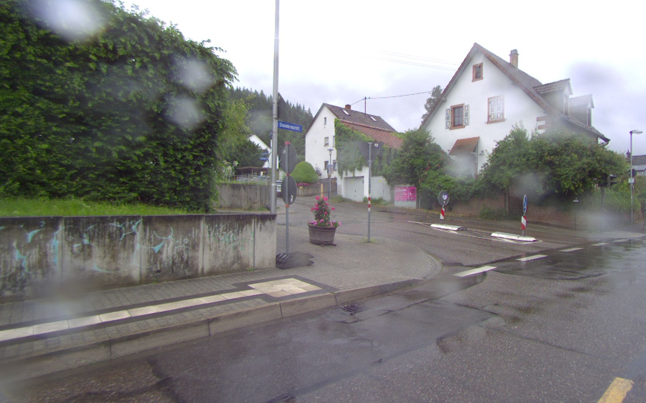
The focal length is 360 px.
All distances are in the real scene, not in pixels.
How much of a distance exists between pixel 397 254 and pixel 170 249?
541cm

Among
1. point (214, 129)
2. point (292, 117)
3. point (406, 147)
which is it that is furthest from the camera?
point (406, 147)

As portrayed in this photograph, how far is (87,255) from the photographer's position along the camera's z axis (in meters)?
5.32

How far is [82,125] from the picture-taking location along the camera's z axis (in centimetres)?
715

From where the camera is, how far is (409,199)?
85.0 ft

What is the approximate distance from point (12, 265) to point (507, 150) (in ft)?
67.6

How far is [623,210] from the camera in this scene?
81.2 feet

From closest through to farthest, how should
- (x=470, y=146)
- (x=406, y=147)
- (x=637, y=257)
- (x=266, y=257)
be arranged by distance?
(x=266, y=257) < (x=637, y=257) < (x=470, y=146) < (x=406, y=147)

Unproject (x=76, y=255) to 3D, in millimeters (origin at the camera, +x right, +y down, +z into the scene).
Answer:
(-3540, 744, 5251)

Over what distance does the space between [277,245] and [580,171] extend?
16.0m

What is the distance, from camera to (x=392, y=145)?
99.2 feet

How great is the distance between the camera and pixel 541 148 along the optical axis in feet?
58.5

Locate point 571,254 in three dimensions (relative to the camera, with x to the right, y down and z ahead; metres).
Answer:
(13.09, 2.69, 18.35)

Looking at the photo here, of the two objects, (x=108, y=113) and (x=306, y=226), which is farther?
(x=306, y=226)

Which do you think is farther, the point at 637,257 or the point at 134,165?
the point at 637,257

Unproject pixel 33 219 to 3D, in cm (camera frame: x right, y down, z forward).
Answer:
(-390, 24, 494)

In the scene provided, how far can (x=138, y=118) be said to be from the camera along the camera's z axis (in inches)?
304

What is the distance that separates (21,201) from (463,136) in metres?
24.1

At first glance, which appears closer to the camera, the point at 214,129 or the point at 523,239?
the point at 214,129

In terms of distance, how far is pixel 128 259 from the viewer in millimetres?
5670

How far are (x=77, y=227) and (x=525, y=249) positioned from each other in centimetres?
1398

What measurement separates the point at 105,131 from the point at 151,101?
1.07 m

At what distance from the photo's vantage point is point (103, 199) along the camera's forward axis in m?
7.56
